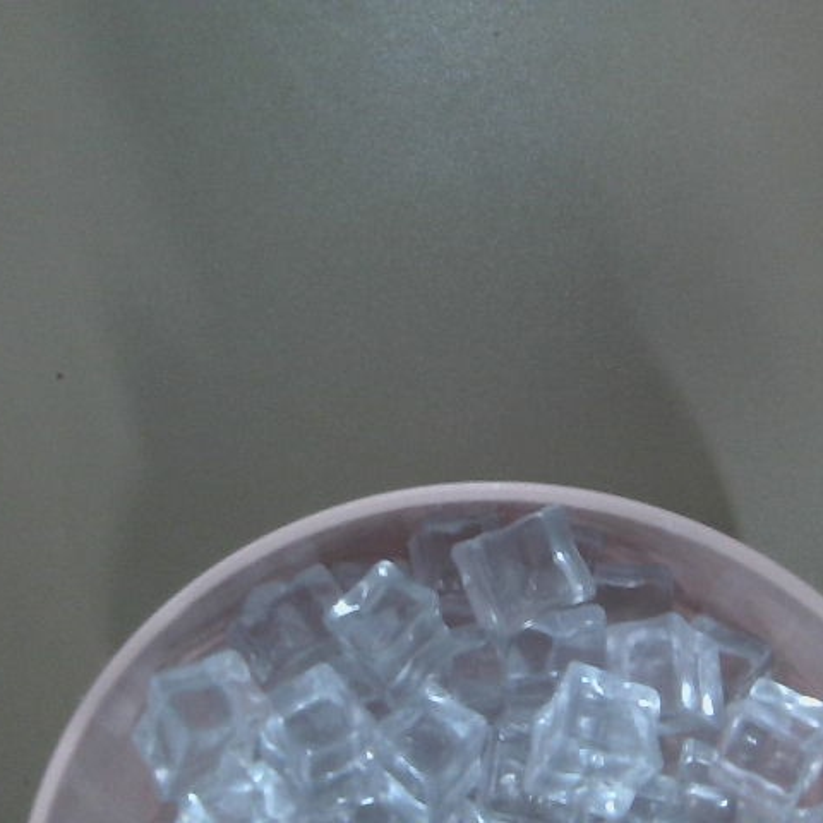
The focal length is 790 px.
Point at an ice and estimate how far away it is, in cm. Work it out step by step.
Location: (659, 652)
Opposite edges: (658, 617), (670, 733)
Size in pixels = √((670 − 658)² + (733 − 617)²) = 117 px
True size ≈ 2.8 cm
Depth = focal length × true size / size in pixels = 790 × 2.8 / 117 = 18.9 cm
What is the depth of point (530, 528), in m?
0.189
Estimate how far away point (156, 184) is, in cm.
25.7
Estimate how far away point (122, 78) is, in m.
0.257
